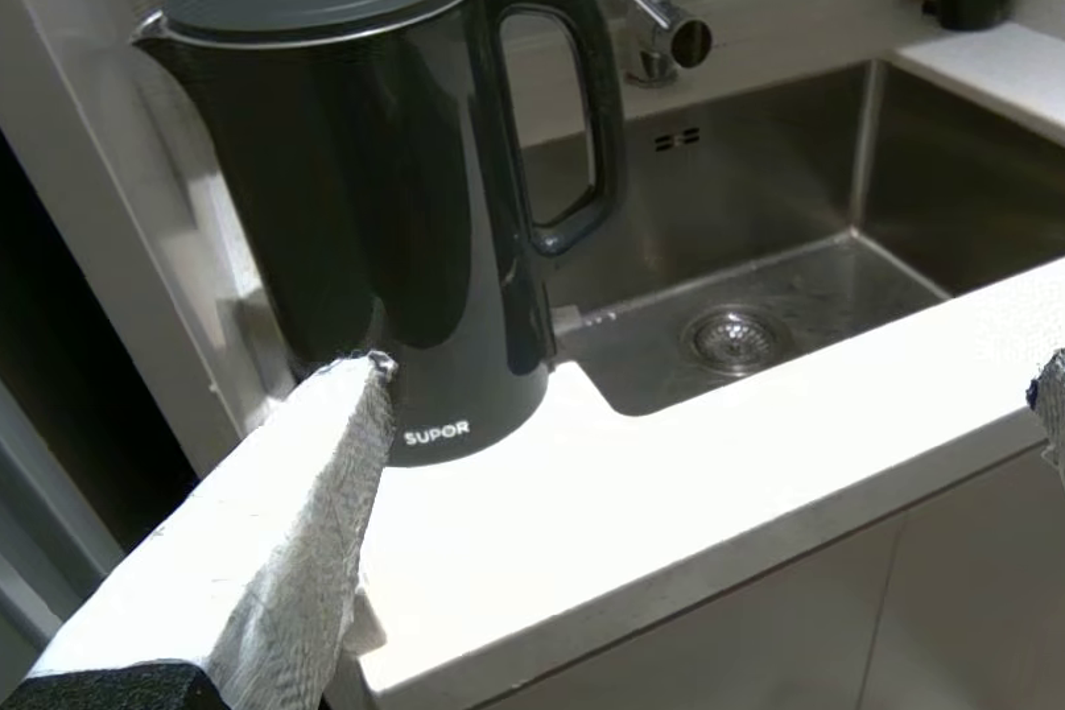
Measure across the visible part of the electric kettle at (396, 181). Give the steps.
Actual size ~ 18.9 cm
Edges: (254, 254), (613, 71)
Apparent size = sqrt((613 - 254)**2 + (254 - 71)**2) = 403 px
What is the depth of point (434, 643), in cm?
37.8
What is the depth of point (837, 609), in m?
0.545
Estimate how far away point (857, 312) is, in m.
0.930
